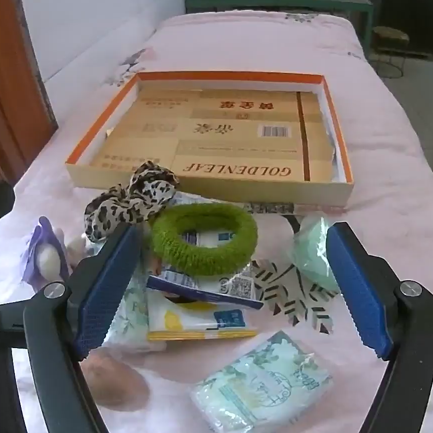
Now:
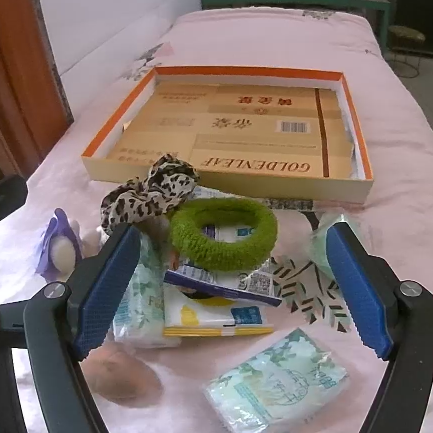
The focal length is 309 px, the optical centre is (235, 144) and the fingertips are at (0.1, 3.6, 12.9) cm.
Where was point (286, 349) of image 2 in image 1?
[269, 351]
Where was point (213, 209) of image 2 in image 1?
[193, 214]
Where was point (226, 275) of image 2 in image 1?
[208, 280]
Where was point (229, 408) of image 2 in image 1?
[215, 410]
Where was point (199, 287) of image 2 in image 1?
[182, 292]
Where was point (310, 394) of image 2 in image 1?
[293, 395]
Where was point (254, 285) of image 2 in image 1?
[235, 290]
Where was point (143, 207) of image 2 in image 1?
[125, 214]
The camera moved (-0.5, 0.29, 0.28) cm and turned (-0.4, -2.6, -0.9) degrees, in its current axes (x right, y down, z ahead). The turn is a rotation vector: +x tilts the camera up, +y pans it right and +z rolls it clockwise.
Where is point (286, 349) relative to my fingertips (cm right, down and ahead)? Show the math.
Same point in image 1: (269, 351)
Lens distortion: too large to triangulate
Estimated depth ≈ 15.9 cm
Right of the camera ≈ 3.2 cm
Down from the camera ≈ 12.6 cm
Offset = (right, down, depth) − fingertips = (3.2, 12.6, 15.9) − (0.1, 3.6, 12.9) = (3.1, 9.0, 3.0) cm
Is that point where the fingertips would close? no
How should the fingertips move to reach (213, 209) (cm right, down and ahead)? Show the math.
Same point in image 1: (193, 214)
Lens distortion: small
Corrected for the turn = (193, 214) rotated by (0.4, 2.6, 0.9) degrees = (206, 211)
Parallax in x = 206 − 213 = -7 px, too small to triangulate
Estimated depth ≈ 22.6 cm
Right of the camera = (x − centre x) × depth ÷ focal length = (213 − 235) × 22.6 ÷ 309 = -1.6 cm
Down from the camera = (y − centre y) × depth ÷ focal length = (209 − 144) × 22.6 ÷ 309 = 4.8 cm
Offset = (right, down, depth) − fingertips = (-1.6, 4.8, 22.6) − (0.1, 3.6, 12.9) = (-1.7, 1.2, 9.7) cm
Is that point where the fingertips would close? no
